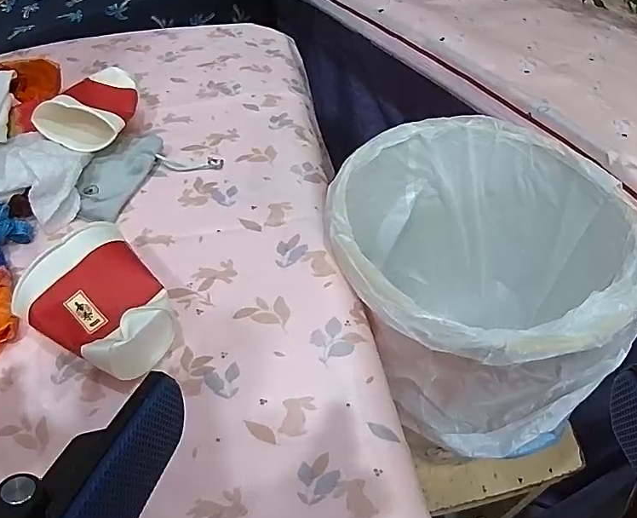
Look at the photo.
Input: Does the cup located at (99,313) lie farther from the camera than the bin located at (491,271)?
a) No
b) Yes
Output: a
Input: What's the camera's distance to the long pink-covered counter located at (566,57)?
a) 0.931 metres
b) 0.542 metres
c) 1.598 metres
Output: b
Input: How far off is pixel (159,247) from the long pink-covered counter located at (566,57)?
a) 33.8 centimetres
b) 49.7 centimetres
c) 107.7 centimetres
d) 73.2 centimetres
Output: b
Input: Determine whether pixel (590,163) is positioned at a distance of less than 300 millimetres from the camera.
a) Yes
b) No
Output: b
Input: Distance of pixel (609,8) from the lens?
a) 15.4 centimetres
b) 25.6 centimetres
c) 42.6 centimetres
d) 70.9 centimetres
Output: d
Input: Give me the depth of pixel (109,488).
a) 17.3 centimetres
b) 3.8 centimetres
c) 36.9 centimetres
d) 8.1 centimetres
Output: d
